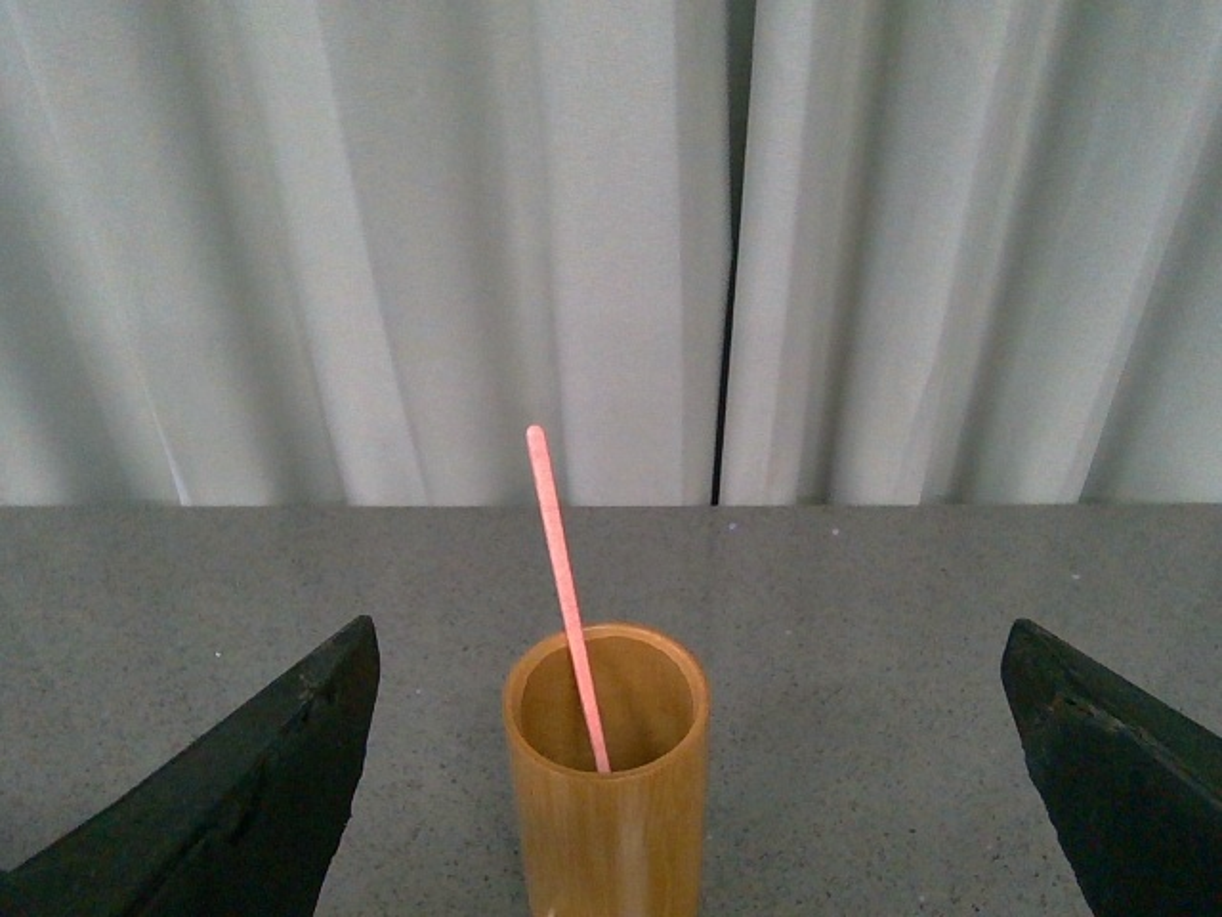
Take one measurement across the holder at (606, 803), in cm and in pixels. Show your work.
Physical size ≈ 7.2 cm
Edges: (512, 769), (705, 769)
Size in the image = 705 − 512 = 193 px
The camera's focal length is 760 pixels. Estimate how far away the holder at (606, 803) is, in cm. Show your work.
Distance = focal length × physical size ÷ size in the image = 760 × 7.2 ÷ 193 = 28.4 cm
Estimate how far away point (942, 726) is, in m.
0.44
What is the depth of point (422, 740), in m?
0.43
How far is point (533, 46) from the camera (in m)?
0.49
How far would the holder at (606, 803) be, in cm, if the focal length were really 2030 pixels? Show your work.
Distance = focal length × physical size ÷ size in the image = 2030 × 7.2 ÷ 193 = 75.7 cm
